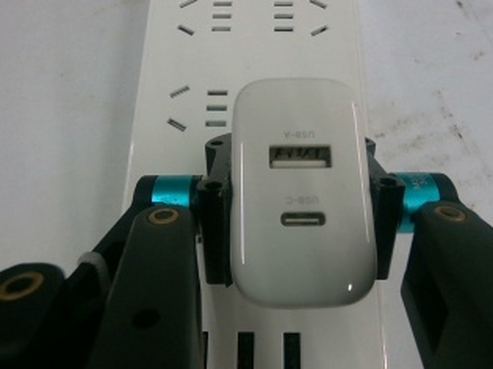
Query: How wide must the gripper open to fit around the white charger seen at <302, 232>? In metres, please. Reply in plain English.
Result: About 0.032 m.
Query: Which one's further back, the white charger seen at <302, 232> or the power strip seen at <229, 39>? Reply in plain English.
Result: The power strip is further away.
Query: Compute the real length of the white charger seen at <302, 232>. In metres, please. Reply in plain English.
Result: It's 0.059 m long.
